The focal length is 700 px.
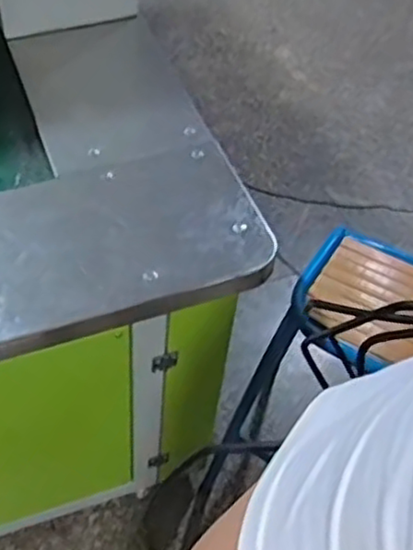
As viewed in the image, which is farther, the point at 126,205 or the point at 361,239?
the point at 361,239

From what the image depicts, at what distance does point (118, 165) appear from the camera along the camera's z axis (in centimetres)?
100.8

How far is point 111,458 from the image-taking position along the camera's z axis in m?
1.356

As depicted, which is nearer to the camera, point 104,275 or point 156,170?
point 104,275

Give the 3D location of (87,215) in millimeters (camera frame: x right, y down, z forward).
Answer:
(-163, -82, 946)

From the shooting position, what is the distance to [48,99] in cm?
106.3

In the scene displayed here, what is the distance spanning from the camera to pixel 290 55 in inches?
99.01

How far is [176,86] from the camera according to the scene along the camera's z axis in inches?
46.04

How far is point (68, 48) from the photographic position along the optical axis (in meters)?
1.145

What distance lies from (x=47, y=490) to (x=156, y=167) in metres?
0.698

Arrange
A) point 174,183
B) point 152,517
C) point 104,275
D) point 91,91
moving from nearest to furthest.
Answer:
point 104,275
point 174,183
point 91,91
point 152,517

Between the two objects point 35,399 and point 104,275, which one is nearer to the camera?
point 104,275

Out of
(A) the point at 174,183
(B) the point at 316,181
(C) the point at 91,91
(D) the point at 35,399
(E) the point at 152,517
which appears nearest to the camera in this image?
(A) the point at 174,183

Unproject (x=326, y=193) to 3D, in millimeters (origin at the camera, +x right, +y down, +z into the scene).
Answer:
(346, -239, 2044)

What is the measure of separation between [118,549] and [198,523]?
0.169 meters

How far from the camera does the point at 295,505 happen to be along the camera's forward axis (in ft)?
0.868

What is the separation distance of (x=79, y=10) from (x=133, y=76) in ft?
0.521

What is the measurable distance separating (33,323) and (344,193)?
1.379 meters

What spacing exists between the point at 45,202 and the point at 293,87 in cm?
161.0

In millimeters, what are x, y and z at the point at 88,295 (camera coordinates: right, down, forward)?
(-147, 25, 860)

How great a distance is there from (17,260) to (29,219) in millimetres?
72

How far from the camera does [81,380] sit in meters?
1.255

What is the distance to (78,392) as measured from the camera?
1.266 meters
